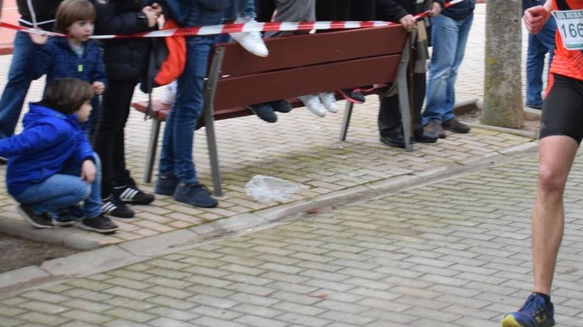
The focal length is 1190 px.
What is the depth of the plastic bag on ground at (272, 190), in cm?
775.8
